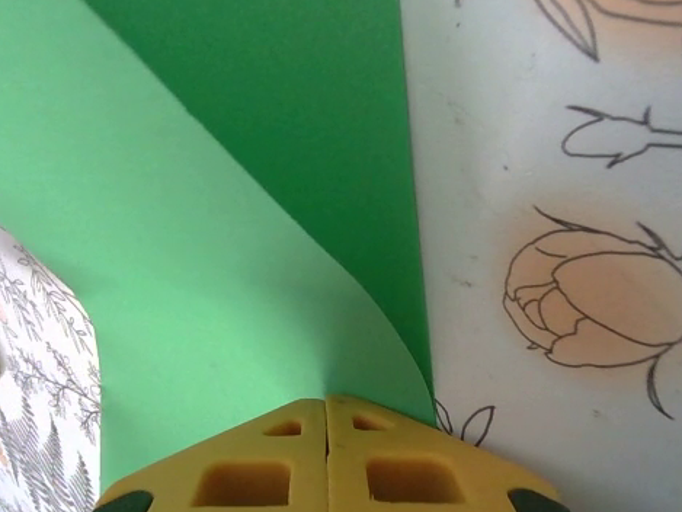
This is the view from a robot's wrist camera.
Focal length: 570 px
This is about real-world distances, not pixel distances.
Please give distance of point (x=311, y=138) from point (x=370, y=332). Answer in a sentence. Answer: The real-world distance between point (x=311, y=138) and point (x=370, y=332) is approximately 0.028 m.
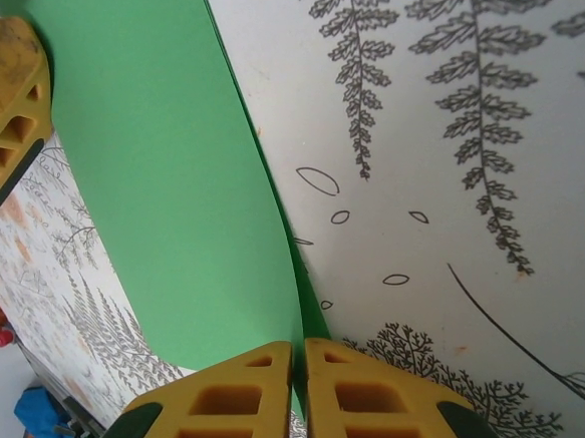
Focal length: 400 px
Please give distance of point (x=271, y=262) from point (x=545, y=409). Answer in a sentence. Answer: The real-world distance between point (x=271, y=262) and point (x=545, y=409) is approximately 0.059 m.
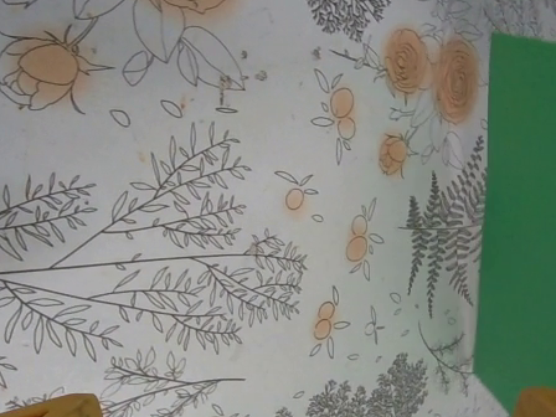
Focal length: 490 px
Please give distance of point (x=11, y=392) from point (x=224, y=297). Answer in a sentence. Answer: The real-world distance between point (x=11, y=392) and point (x=224, y=297) is approximately 0.068 m.
